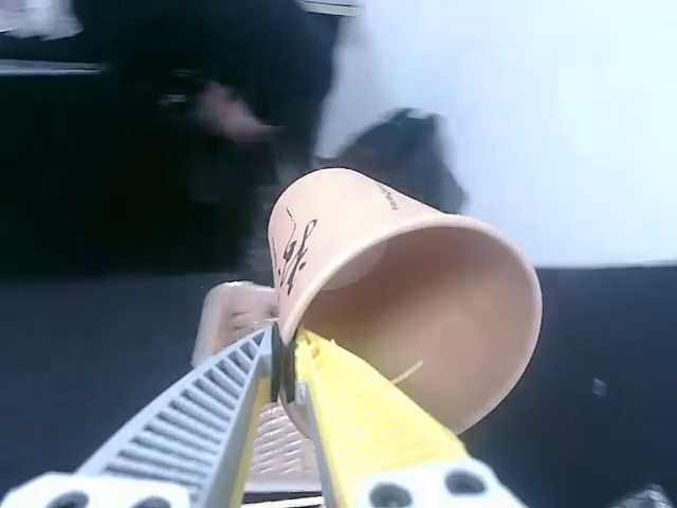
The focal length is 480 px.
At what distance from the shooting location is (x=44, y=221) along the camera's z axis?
1.992 ft

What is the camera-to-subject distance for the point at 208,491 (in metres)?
0.075

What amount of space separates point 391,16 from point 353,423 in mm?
1087

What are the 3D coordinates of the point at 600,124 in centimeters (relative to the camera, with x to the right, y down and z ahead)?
(45.1, -20.3, 79.6)

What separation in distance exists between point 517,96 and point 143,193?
26.63 inches

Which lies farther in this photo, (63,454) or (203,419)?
(63,454)

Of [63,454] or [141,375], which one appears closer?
[63,454]

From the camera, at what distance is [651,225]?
752 millimetres

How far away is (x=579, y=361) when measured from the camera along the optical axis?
526 millimetres

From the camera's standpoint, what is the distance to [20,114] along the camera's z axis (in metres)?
0.551

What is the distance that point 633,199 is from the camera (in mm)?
771

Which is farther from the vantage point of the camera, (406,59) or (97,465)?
(406,59)

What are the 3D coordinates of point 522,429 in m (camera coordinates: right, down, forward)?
(0.184, 0.171, 0.456)

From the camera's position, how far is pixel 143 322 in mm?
492

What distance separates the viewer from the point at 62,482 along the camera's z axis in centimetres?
7.1

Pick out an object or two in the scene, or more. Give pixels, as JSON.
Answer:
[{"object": "cup", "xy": [423, 287]}, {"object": "basket", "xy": [227, 311]}]

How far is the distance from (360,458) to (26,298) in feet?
1.701

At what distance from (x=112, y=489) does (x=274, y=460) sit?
309 mm
